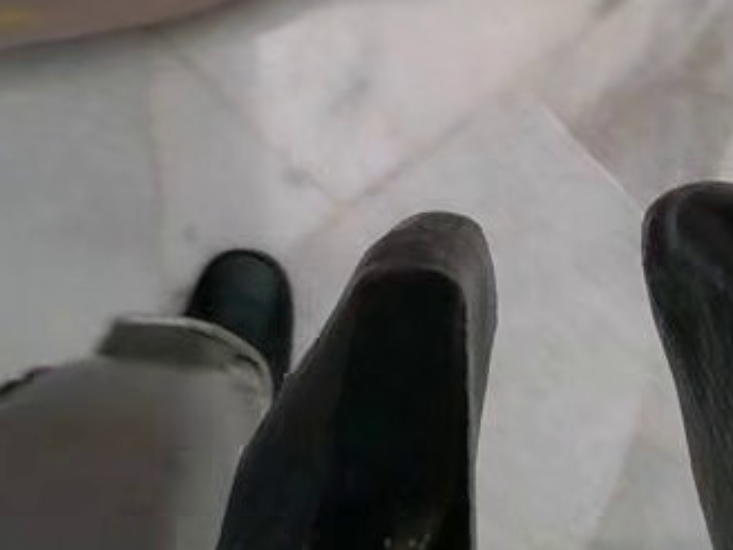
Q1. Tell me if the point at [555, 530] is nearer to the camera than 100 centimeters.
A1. yes

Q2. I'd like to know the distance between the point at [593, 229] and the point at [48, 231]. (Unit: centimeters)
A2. The actual distance between the point at [593, 229] and the point at [48, 231] is close to 37.1 centimeters.

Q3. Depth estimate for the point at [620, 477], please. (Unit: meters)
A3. Measured from the camera, the point at [620, 477] is 0.633 meters away.

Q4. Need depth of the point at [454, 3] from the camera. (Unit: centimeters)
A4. The distance from the camera to the point at [454, 3] is 60.8 centimeters.

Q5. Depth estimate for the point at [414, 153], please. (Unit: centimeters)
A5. From the lens, the point at [414, 153] is about 61.8 centimeters away.

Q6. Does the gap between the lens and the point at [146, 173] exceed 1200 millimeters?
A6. no

